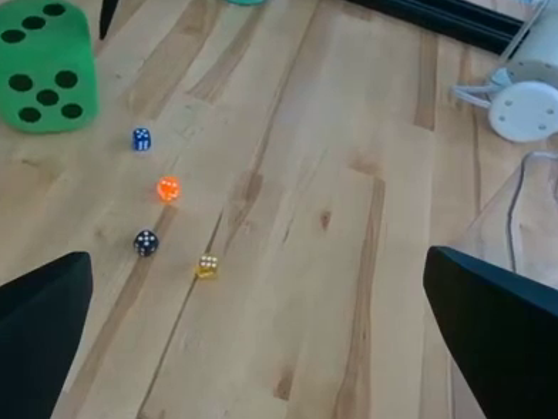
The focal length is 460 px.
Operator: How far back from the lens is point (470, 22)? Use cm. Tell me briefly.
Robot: Looking through the camera, point (470, 22) is about 64.3 cm away.
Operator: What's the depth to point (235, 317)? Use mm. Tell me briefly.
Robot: Point (235, 317) lies at roughly 328 mm from the camera.
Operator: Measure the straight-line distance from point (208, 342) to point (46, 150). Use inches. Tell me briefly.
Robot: Measured point to point, point (208, 342) and point (46, 150) are 8.1 in apart.
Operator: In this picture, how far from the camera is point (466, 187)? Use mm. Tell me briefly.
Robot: Along the camera's viewing axis, point (466, 187) is 473 mm out.
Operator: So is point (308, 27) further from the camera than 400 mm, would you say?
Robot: Yes
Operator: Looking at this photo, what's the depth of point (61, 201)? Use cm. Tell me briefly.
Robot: The distance between the lens and point (61, 201) is 33.9 cm.
